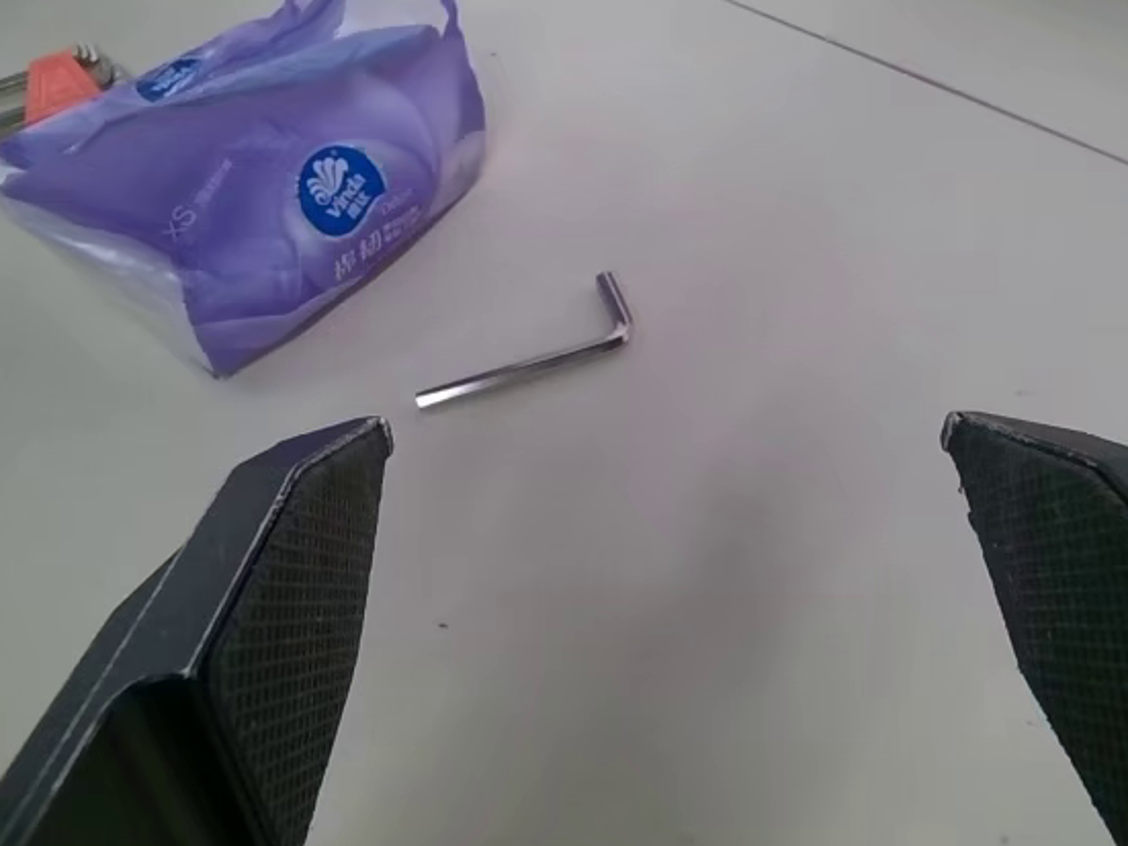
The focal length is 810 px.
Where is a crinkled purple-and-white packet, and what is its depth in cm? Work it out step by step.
Pixel: (246, 181)
Edges: (91, 270), (471, 73)
Apparent size = sqrt((471 - 91)^2 + (270 - 73)^2) = 428 px
True size: about 12.5 cm
Depth = focal length * true size / apparent size = 810 * 12.5 / 428 = 23.7 cm
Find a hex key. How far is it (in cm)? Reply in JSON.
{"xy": [518, 371], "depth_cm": 22.7}
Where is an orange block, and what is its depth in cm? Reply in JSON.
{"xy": [60, 82], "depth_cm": 29.5}
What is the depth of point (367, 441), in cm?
9.4
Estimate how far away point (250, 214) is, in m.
0.220
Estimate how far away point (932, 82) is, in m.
0.311
